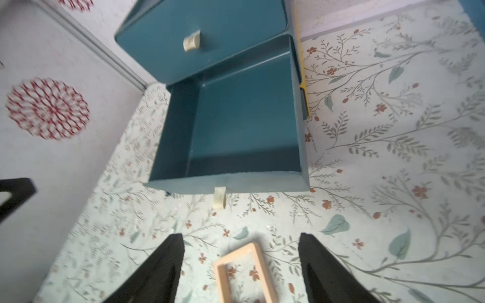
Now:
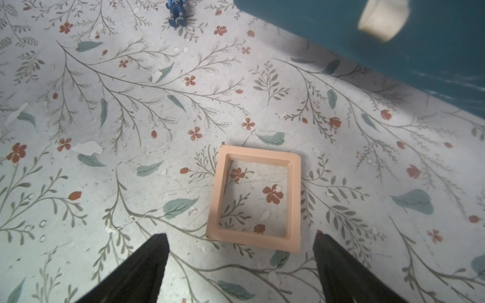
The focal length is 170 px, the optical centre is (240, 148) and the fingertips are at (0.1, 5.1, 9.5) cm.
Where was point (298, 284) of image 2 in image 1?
out of view
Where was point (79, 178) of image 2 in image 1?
out of view
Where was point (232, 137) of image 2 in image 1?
[221, 248]
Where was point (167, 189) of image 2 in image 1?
out of view
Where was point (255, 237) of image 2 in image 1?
out of view
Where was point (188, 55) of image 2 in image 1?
[182, 208]
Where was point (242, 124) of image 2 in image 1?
[223, 235]
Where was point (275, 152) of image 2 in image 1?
[245, 245]
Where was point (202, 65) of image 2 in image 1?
[191, 209]
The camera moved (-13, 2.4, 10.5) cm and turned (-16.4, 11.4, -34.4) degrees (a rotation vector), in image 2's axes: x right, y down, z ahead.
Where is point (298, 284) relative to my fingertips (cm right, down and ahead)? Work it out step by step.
Same point in image 1: out of view, so can't triangulate
Estimated depth ≈ 13.4 cm
Right of the camera ≈ 4.6 cm
Down from the camera ≈ 10.0 cm
Offset = (right, down, depth) − fingertips = (4.6, 10.0, 13.4) − (0.1, 5.1, 9.5) = (4.5, 4.9, 3.9) cm
If I closed now, would that point be between the fingertips? no
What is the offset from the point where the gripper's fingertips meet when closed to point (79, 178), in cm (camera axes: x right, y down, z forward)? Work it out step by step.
Same point in image 1: out of view, so can't triangulate
Estimated depth ≈ 16.3 cm
Right of the camera ≈ -15.5 cm
Down from the camera ≈ 2.7 cm
Offset = (right, down, depth) − fingertips = (-15.5, 2.7, 16.3) − (0.1, 5.1, 9.5) = (-15.6, -2.4, 6.8) cm
If I closed now, would that point be between the fingertips? no
